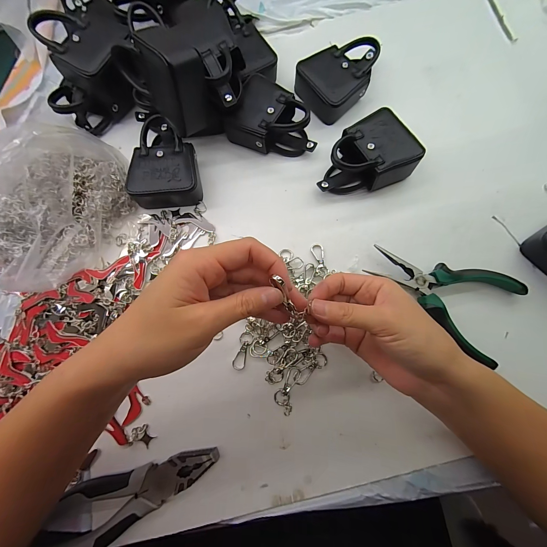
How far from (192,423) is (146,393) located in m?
0.057

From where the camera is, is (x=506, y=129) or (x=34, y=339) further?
(x=506, y=129)

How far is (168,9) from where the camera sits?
33.9 centimetres

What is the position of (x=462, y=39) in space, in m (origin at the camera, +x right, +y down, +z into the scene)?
(0.254, -0.316, 0.351)

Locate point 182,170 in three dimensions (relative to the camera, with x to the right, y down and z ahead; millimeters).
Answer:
(-100, -113, 286)

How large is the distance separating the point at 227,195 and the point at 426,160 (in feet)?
0.808

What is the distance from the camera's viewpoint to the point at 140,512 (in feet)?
0.760

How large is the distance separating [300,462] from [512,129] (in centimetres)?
45.0

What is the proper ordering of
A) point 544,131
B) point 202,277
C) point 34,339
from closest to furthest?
point 202,277
point 34,339
point 544,131

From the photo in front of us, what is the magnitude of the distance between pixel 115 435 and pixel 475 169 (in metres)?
0.495

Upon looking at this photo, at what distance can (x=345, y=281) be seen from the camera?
0.740ft

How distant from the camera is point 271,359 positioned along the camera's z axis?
266mm

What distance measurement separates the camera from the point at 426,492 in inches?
9.68

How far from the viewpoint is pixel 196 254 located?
15.9 cm

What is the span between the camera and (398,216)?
0.304 m

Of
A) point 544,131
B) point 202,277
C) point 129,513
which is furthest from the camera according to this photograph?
point 544,131

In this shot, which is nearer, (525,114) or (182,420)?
(182,420)

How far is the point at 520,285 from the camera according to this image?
26.3 cm

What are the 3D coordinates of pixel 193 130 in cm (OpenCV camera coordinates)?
(-8.8, -15.7, 28.6)

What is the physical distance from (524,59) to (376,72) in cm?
18.7

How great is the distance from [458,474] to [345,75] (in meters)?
0.440

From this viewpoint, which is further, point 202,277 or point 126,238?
point 126,238

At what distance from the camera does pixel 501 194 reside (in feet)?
0.987
